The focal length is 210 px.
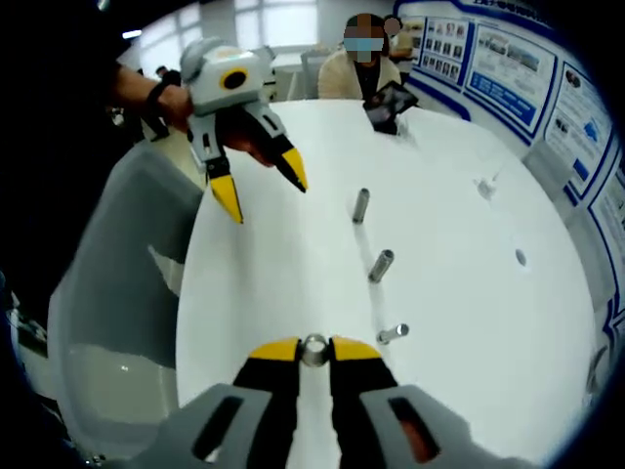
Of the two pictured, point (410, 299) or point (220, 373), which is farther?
point (410, 299)

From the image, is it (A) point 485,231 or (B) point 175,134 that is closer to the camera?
(A) point 485,231

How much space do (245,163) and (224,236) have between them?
0.593 feet

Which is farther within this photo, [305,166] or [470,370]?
[305,166]

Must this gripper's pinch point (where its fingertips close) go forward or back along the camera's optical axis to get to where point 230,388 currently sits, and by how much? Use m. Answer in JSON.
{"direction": "back", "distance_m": 0.074}

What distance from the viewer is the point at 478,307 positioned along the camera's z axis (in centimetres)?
21.3

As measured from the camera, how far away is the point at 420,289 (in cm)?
23.4

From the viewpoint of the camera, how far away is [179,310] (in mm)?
213

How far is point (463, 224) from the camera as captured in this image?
0.295 meters

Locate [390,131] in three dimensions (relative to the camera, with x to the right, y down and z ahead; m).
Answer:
(0.193, -0.289, 0.453)

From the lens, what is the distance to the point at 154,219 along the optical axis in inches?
10.47

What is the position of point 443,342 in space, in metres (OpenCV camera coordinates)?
(0.156, 0.122, 0.193)

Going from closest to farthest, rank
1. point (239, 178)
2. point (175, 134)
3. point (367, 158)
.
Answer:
point (239, 178) → point (367, 158) → point (175, 134)

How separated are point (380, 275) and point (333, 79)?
88.2 cm

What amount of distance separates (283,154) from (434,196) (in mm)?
286

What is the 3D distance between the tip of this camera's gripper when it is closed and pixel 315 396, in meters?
0.105

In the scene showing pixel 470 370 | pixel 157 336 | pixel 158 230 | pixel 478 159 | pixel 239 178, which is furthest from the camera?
pixel 478 159

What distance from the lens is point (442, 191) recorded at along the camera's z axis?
0.338 m

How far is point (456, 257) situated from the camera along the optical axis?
0.849 ft

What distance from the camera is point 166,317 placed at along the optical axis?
23.7 centimetres

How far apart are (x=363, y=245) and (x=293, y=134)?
1.100 ft

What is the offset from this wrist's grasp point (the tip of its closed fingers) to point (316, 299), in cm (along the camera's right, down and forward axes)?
(-0.3, 0.4, 10.3)

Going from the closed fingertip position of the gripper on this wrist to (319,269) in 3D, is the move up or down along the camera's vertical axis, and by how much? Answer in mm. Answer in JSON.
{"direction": "up", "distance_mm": 29}

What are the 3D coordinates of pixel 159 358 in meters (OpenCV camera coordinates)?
(-0.238, 0.177, 0.207)

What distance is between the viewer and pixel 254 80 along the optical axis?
148 millimetres

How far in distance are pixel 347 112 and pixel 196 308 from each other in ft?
2.040

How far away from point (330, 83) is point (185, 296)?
93.9 cm
